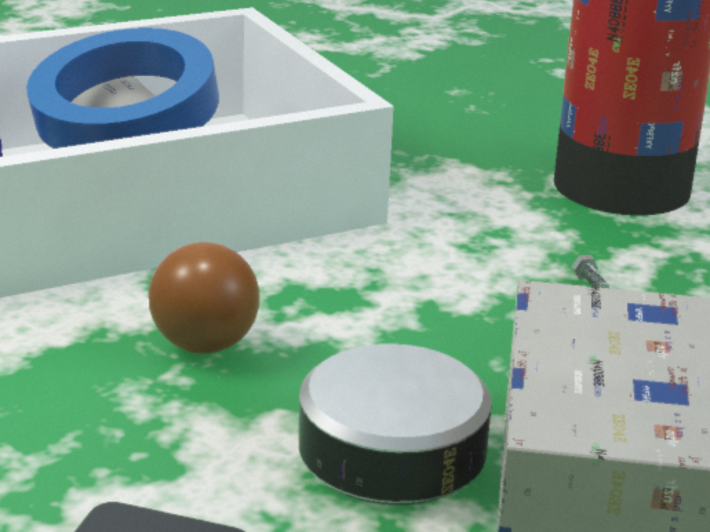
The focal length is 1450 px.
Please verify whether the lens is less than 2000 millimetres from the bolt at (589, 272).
Yes
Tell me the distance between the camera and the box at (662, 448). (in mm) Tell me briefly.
Roughly 556 millimetres from the viewpoint.
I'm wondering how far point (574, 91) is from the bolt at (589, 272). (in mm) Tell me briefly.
About 137 millimetres apart.
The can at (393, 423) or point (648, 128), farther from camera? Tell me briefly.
Point (648, 128) is more distant.
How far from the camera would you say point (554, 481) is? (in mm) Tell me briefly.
About 557 millimetres from the camera.
